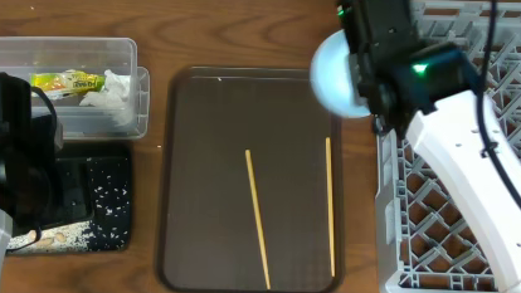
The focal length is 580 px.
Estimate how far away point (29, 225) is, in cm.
61.5
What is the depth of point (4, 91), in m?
0.52
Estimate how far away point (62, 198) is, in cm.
61.5
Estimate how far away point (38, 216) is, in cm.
59.1
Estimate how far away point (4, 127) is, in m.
0.50
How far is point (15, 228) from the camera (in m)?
0.62
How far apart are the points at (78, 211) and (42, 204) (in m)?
0.05
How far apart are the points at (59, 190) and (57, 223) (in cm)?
3.7
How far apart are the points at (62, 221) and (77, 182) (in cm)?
4.5
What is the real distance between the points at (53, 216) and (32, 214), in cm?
4.2
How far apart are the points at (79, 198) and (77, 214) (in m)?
0.02
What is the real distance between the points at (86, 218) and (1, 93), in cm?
17.3
